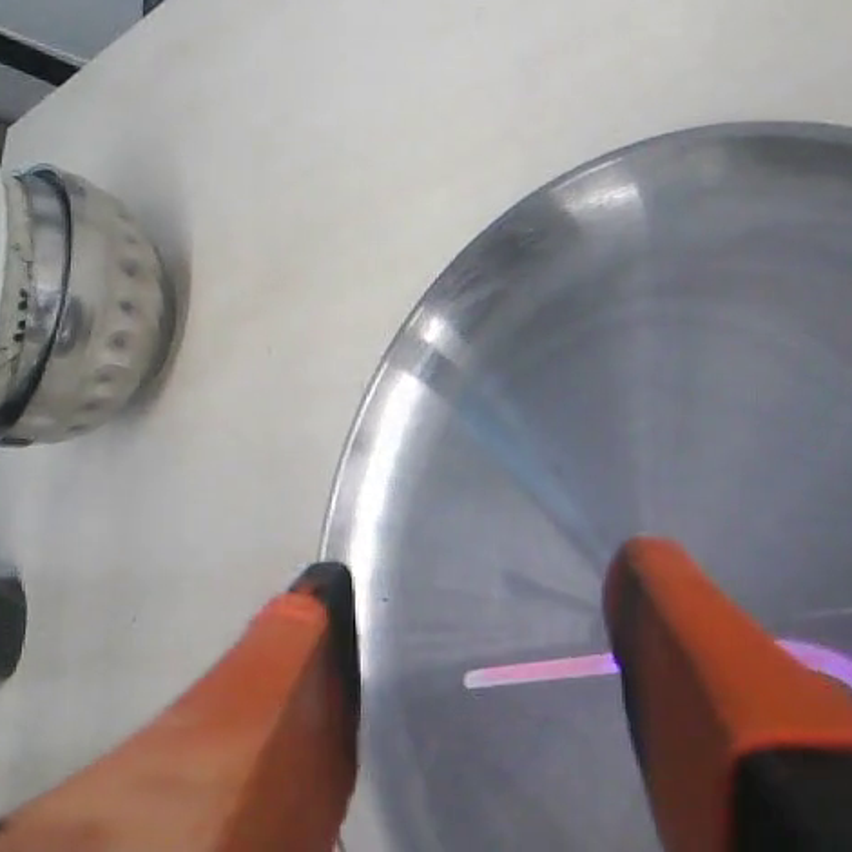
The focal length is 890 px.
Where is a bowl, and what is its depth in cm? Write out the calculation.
Location: (58, 309)
Edge pixels: (34, 443), (68, 173)
Span in the image = √((68 − 34)² + (443 − 173)²) = 272 px
Actual span ≈ 12.7 cm
Depth = focal length × actual span ÷ span in the image = 890 × 12.7 ÷ 272 = 41.6 cm
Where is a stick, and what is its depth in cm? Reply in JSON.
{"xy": [539, 671], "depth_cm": 25.9}
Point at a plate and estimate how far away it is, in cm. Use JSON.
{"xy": [722, 327], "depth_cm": 23.4}
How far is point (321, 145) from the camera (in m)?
0.388
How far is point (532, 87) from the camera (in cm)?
30.4
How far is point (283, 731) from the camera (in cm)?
8.1
